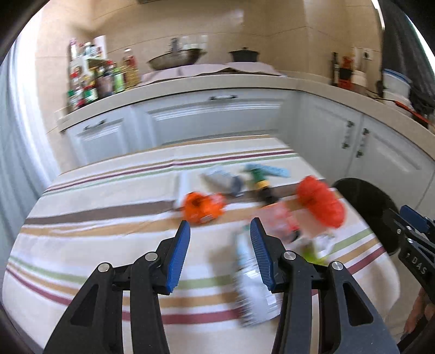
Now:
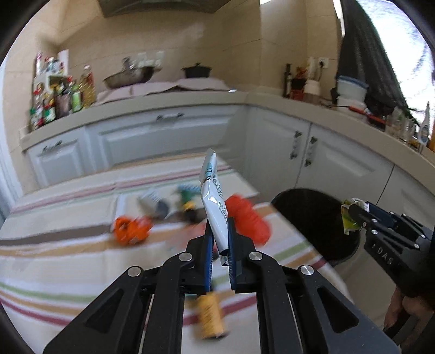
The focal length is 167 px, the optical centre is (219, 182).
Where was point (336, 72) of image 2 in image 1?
[380, 64]
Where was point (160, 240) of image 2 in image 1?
[236, 219]
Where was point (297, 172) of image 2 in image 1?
[348, 162]
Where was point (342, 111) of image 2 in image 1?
[389, 105]
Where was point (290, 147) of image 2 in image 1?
[342, 137]
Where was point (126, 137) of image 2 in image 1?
[176, 117]
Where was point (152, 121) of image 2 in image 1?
[204, 102]
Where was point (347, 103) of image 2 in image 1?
[393, 98]
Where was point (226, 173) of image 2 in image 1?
[290, 155]
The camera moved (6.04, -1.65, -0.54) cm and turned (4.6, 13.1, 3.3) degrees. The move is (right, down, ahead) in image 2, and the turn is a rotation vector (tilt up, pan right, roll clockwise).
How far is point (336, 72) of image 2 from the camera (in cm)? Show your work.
In image 1: (380, 64)
Lens distortion: too large to triangulate
Depth by eye ~ 69.1 cm
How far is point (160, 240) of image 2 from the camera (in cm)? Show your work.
In image 1: (236, 219)
Lens distortion: too large to triangulate
Depth by eye ~ 22.7 cm
